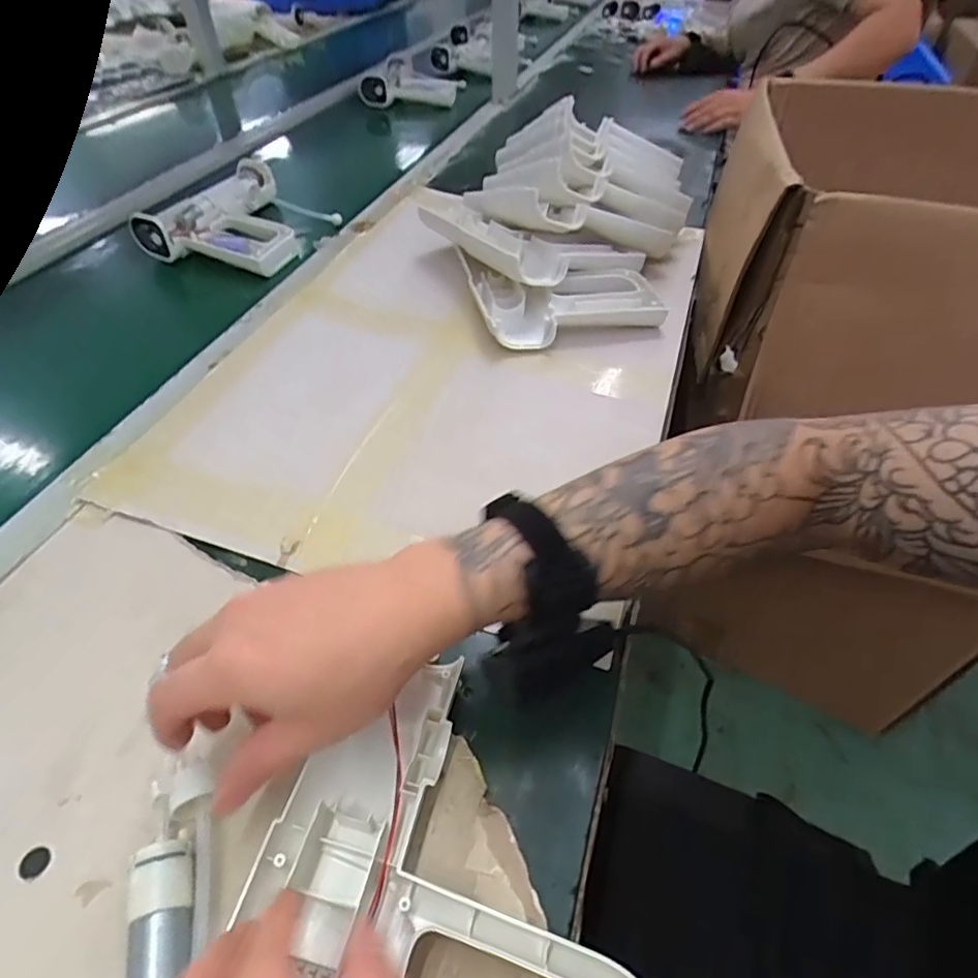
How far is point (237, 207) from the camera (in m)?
0.739
